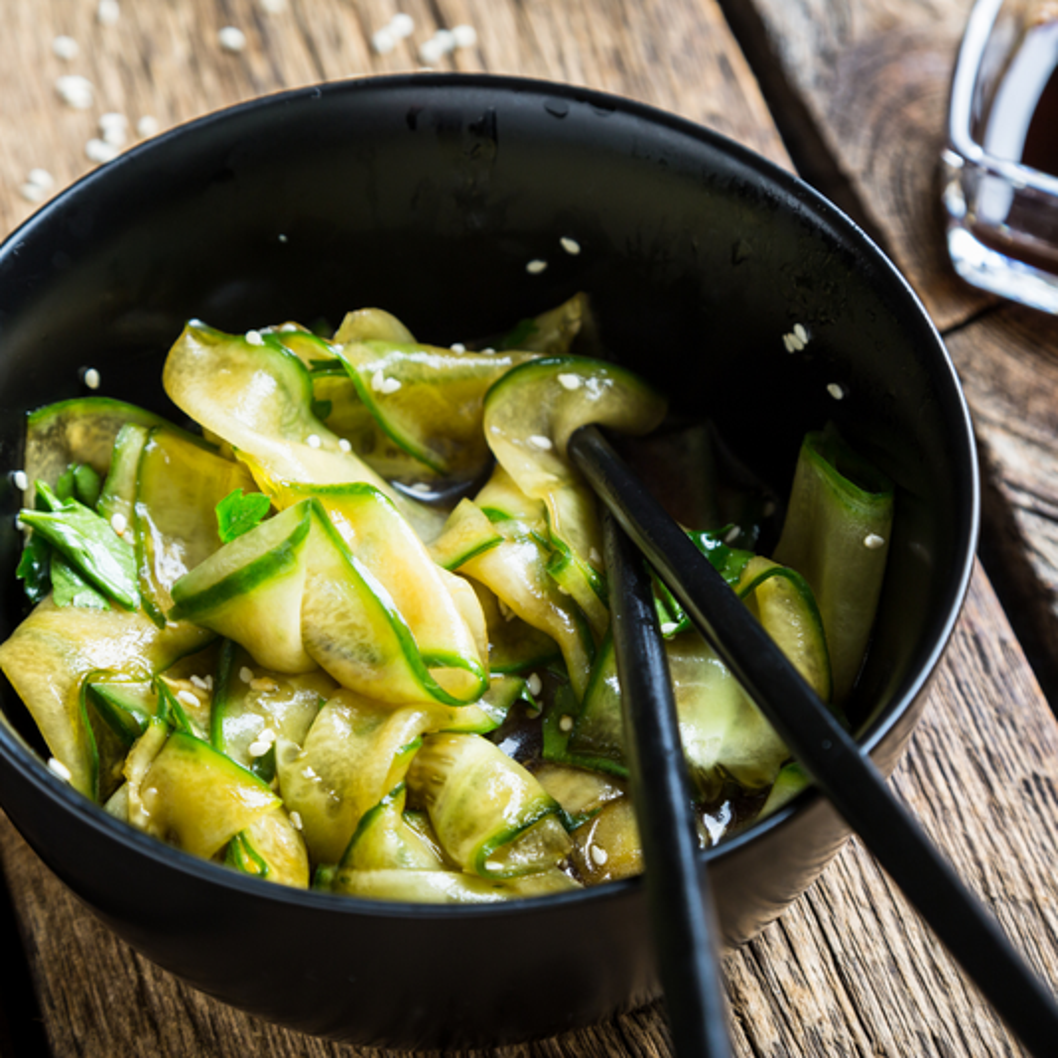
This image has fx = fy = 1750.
I'm checking: the point at (32, 443) further than 40 cm from the camera?
no
For the log: distance between the cucumber slice at (838, 544) and the point at (32, 443) in cm?
11.6
I'd like the distance from the camera to the cucumber slice at (838, 544). [cm]
24.6
I want to know how far the point at (290, 128) is from the camera. [cm]
26.0
At what distance from the camera does the point at (46, 330) appear in cm?
25.0
From this vantage point, how far off is the point at (320, 376) in cm?
27.0
